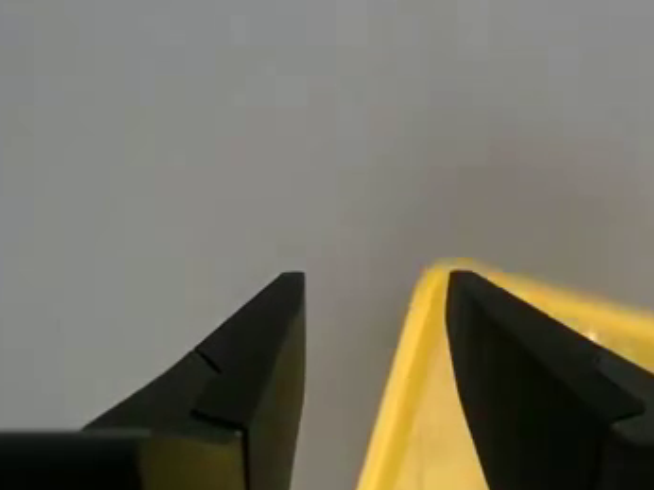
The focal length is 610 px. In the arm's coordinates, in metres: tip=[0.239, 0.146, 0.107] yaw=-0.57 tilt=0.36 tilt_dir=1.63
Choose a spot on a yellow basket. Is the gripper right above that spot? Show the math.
Yellow basket: pixel (441, 455)
Going straight down, the gripper lands at: (428, 233)
Gap right in the picture ≈ 0.006 m
Gap up in the picture ≈ -0.080 m
Picture right, in the arm's axes = (cos(yaw), sin(yaw)) = (cos(-0.57), sin(-0.57)) = (0.842, -0.540)
Picture up, in the arm's axes = (-sin(yaw), cos(yaw)) = (0.540, 0.842)
Move = gap right × picture right + gap up × picture up = 0.006 × (0.842, -0.540) + (-0.080) × (0.540, 0.842) = (-0.038, -0.071) m
Goal = tip + move = (0.239, 0.146) + (-0.038, -0.071) = (0.201, 0.075) m
Distance to move = √((-0.038)² + (-0.071)²) = 0.081 m
Lined up (within 0.02 m)? 0.081 ≥ 0.02, so no
